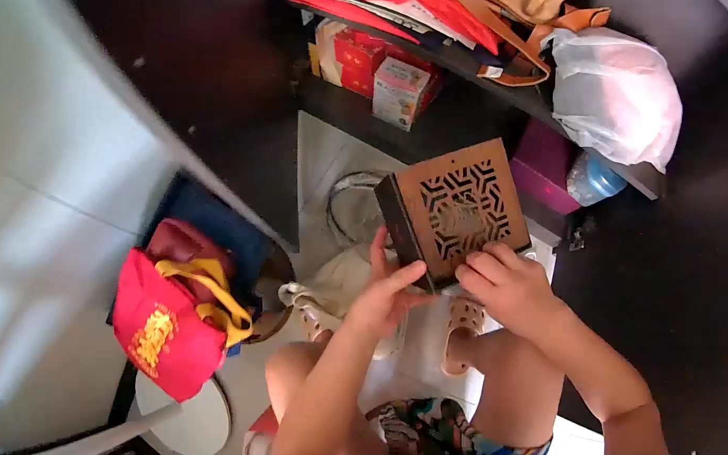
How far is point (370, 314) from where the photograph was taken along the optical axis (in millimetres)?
335

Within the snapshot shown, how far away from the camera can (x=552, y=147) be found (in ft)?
2.351

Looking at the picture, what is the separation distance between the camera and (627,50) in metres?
0.312

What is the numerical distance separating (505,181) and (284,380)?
0.348 m

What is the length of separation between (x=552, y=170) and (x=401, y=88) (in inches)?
17.52

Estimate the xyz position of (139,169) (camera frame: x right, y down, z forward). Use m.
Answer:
(-0.500, -0.116, 0.580)

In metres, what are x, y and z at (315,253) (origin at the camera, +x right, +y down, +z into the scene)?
(-0.129, 0.069, 0.845)

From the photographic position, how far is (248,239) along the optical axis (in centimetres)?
55.9

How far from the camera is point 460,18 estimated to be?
428mm

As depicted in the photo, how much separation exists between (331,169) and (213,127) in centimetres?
68.3

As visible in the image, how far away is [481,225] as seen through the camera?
34.1cm

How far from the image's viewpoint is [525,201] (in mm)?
801

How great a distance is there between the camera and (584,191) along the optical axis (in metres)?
0.680

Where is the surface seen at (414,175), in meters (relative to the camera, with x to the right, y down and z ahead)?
(0.052, -0.053, 0.330)

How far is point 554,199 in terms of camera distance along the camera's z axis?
79.8 centimetres

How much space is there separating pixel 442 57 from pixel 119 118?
2.323 feet
